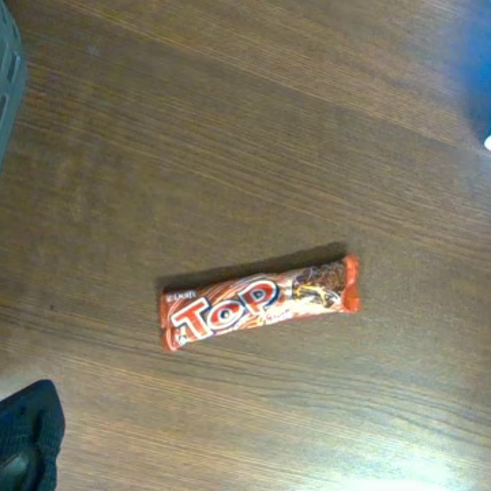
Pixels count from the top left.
Compute the distance from the fingertips to the red snack packet. A rough figure will do. 11 in
